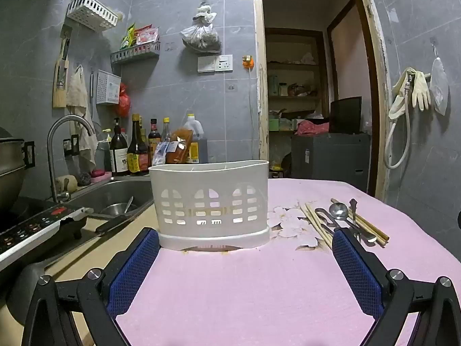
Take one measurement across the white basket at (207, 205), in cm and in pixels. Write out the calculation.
True span: about 17.8 cm
Opposite edges: (155, 207), (267, 203)
Span in pixels = sqrt((267 - 155)^2 + (207 - 203)^2) = 112 px
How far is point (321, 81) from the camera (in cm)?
207.9
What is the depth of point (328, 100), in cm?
207.1
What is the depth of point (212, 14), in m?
0.801
